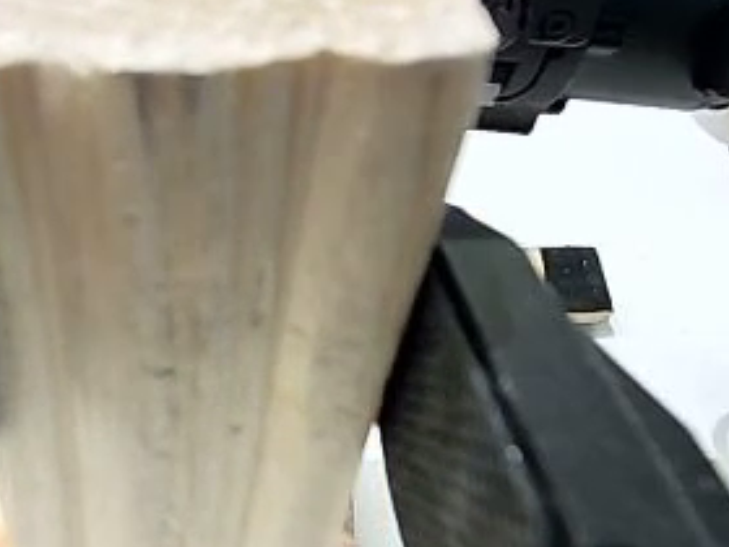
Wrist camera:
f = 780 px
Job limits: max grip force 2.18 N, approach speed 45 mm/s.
Check whether the distance from the camera to the spot at (199, 311) exceeds 10 cm. No.
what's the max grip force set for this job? Max grip force is 2.18 N.
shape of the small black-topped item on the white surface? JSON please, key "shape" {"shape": "roughly square block"}
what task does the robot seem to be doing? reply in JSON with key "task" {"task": "apparently handling or approaching an object held very close to the camera; exact goal unclear"}
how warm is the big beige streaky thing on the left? Can't tell its temperature from a photo.
Please report the distance between the lens and the spot at (157, 11). Tell me briefly. Estimated at 6.4 cm.
The spot at (180, 56) further away than the spot at (230, 498)? No.
Which is further off, the spot at (623, 63) or the spot at (227, 144)? Tell me briefly. Probably the spot at (623, 63).
